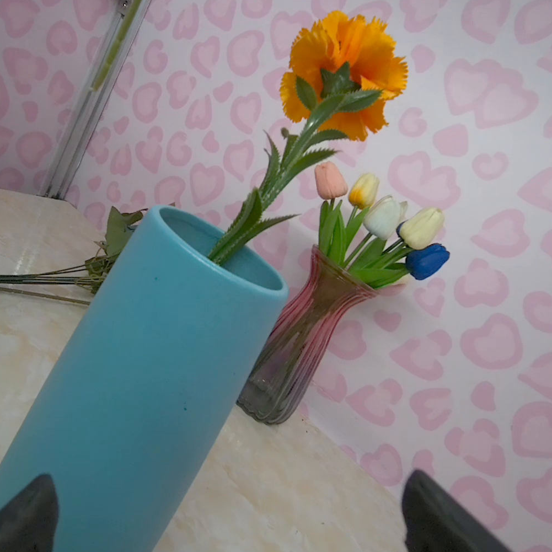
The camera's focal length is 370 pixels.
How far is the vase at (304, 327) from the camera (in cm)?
45.3
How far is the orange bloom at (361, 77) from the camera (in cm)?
23.4
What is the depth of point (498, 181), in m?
0.501
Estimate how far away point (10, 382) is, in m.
0.318
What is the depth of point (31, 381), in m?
0.333
